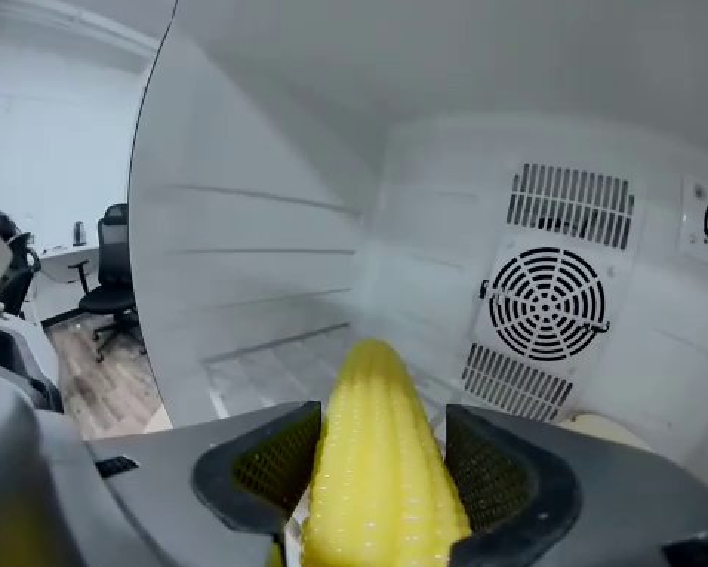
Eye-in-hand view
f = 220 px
Input: how much further back is the surface at column 411, row 268 compared to the fan grille near column 548, row 301
Use a full sentence.
Output: Taking the fan grille near column 548, row 301 as the reference, the surface at column 411, row 268 is farther away by 8.9 centimeters.
Input: Depth reading at the surface at column 415, row 357? Use a full sentence.
Output: Along the camera's viewing axis, the surface at column 415, row 357 is 20.6 centimeters out.
Input: Estimate depth: the surface at column 296, row 308. Use a full sentence.
Output: Relative to the camera, the surface at column 296, row 308 sits at a depth of 20.0 centimeters.
Input: quick q: the surface at column 356, row 283 under 40 centimeters from the cam? Yes or no?
Output: Yes.
Input: So how far away from us is the surface at column 288, row 104 in this picture? Use a full sentence.
Output: The range from the camera to the surface at column 288, row 104 is 13.9 centimeters.
Input: How far does the surface at column 483, row 258 lie from the point of view of this shot? Use a full sentence.
Output: The surface at column 483, row 258 is at a depth of 15.4 centimeters.
Input: Estimate how far from the lens the surface at column 408, row 105 is. Use a full sentence.
Output: The distance between the lens and the surface at column 408, row 105 is 15.1 centimeters.
